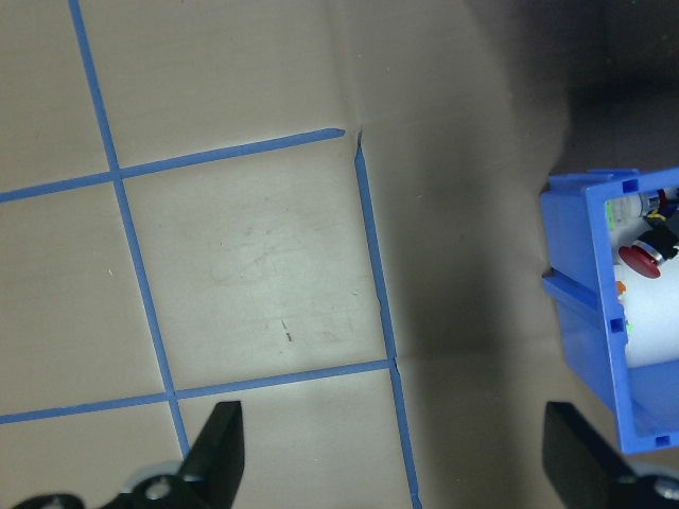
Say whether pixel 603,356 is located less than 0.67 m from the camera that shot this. yes
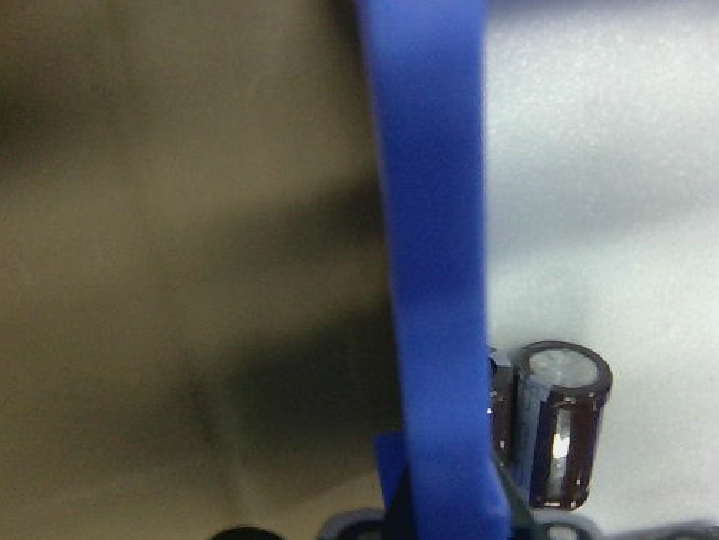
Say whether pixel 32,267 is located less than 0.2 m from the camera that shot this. no
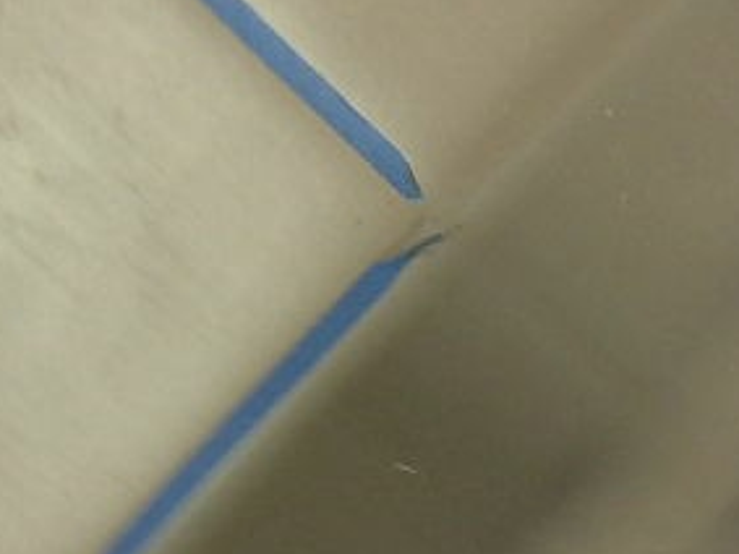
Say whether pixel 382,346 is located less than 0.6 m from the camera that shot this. yes
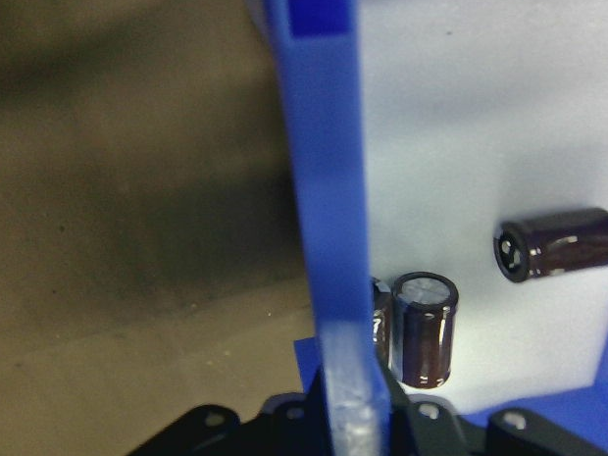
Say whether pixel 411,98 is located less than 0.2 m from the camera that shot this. no
